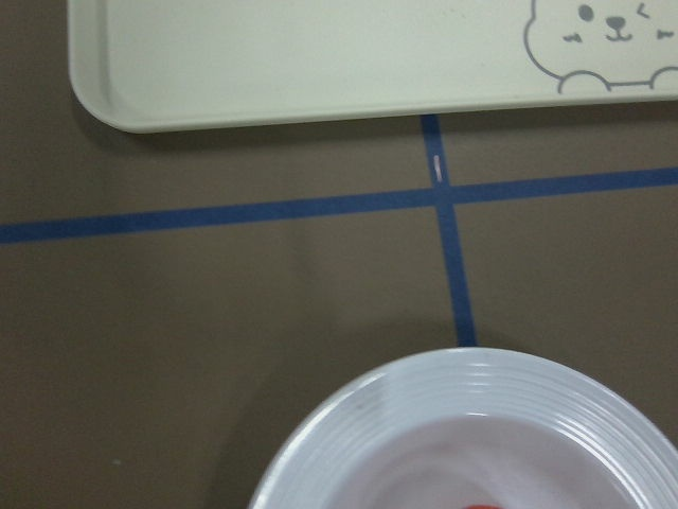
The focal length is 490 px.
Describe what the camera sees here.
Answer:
A pale tray with a line drawing of a winking animal face lies at the top of a brownish surface marked with crossing strips of blue tape. At the bottom is part of a round white bowl with a ridged rim, and a bit of something red shows inside it.
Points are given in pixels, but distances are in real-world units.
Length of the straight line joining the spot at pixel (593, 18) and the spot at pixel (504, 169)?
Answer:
about 111 mm
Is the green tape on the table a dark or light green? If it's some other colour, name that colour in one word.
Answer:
Blue
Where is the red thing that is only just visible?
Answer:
in the white bowl
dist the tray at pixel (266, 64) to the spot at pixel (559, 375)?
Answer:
about 218 mm
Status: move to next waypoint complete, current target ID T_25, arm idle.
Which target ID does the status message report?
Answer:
The current target ID is T_25.
